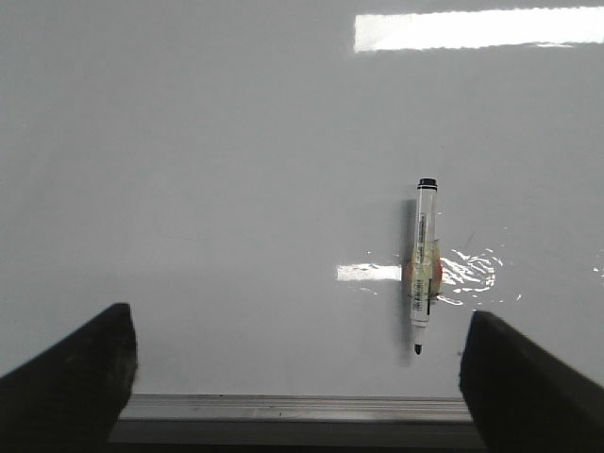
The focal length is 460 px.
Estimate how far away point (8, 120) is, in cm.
41.0
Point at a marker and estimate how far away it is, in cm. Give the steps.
Location: (425, 245)
Edges: (424, 178), (424, 334)
Apparent size = 334 - 178 = 156 px
Actual size: about 12.2 cm
Distance = focal length * actual size / apparent size = 460 * 12.2 / 156 = 36.0 cm
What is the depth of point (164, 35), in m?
0.42
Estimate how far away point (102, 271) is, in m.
0.39
